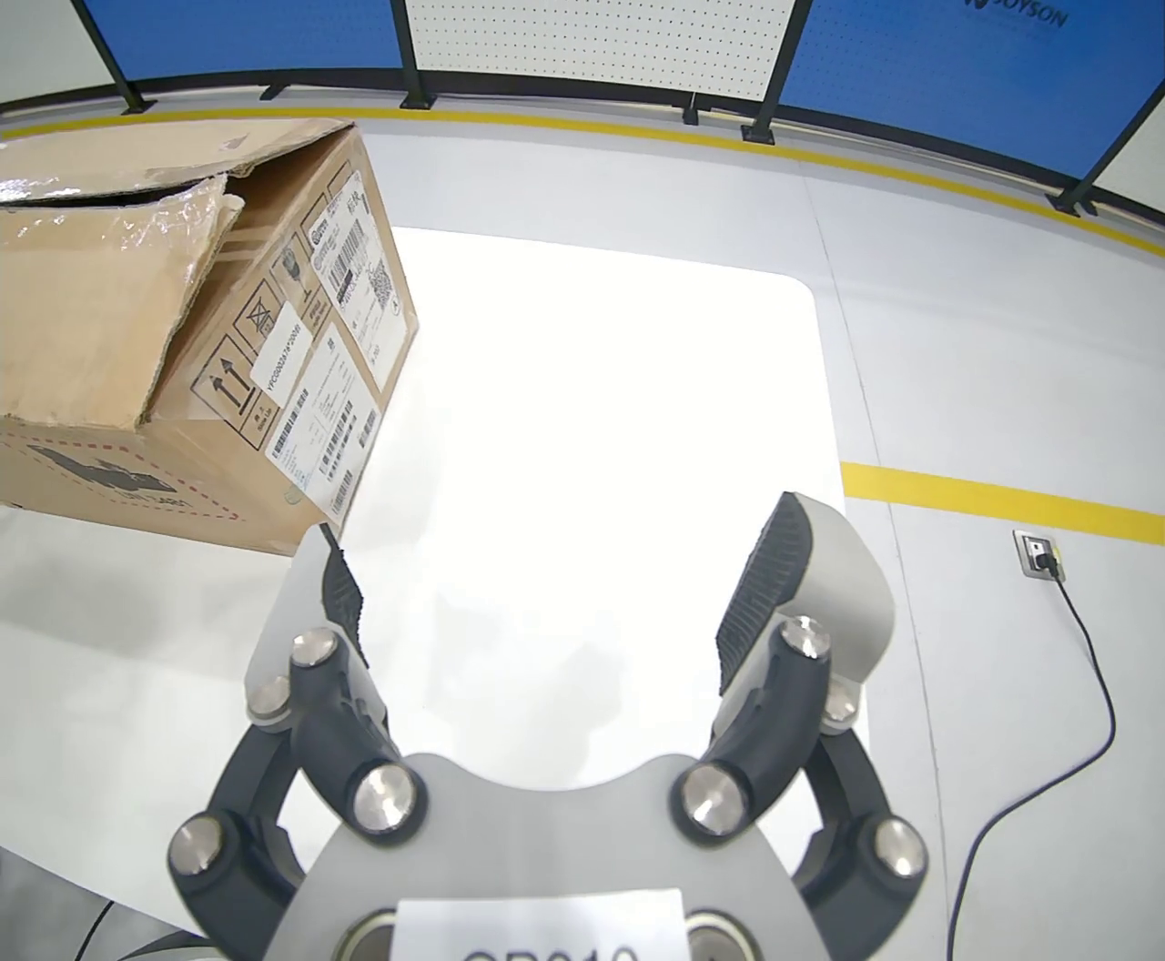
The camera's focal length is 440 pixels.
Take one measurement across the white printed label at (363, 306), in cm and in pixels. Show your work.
Physical span ≈ 13.5 cm
Endpoints: (331, 201), (386, 379)
Apparent span = √((386 - 331)² + (379 - 201)²) = 186 px
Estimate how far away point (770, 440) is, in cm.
36.2
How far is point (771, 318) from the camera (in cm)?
42.8
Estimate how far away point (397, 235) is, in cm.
46.6
